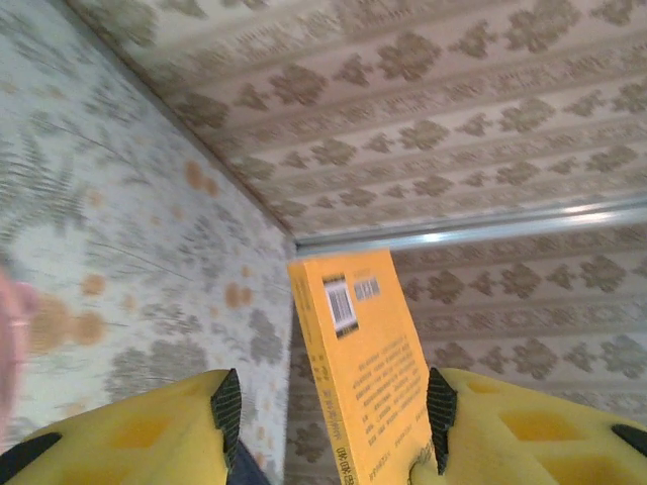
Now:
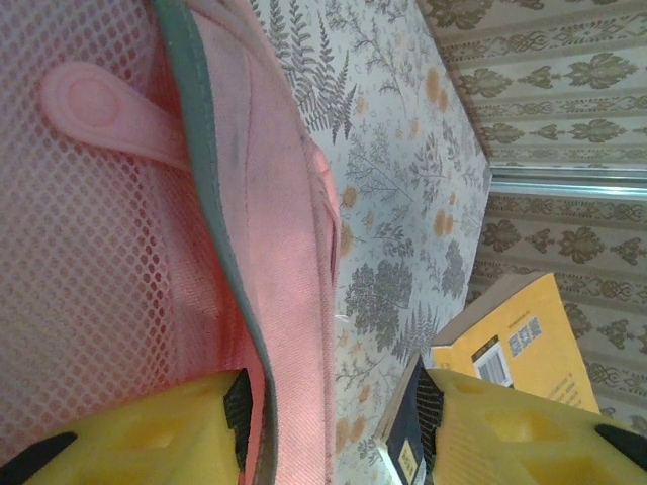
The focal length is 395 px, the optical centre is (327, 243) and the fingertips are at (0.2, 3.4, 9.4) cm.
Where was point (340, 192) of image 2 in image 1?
[78, 281]
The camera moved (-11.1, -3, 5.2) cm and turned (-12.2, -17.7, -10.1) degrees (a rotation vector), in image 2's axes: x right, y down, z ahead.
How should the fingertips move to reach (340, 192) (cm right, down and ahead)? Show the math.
Same point in image 1: (78, 281)
Lens distortion: small
Without the rotation = (78, 281) rotated by (12.2, 17.7, 10.1) degrees = (227, 168)
Shift in x = 227 - 340 = -113 px
Pixels from centre = 227 - 327 = -100 px
Depth = (focal length * move right - pixels from centre * move ahead) / shift = (395 * (-11.1) - (-100) * 5.2) / (-113) = (-4384.5 - (-520)) / (-113) = -3864.5 / (-113) = 34.2 cm
Right of the camera = (x - centre x) * depth / focal length = (340 - 327) * 34.2 / 395 = 1.1 cm
Down from the camera = (y - centre y) * depth / focal length = (192 - 243) * 34.2 / 395 = -4.4 cm
Offset = (right, down, depth) - fingertips = (1.1, -4.4, 34.2) - (0.2, 3.4, 9.4) = (0.9, -7.8, 24.8) cm
Between the fingers? no
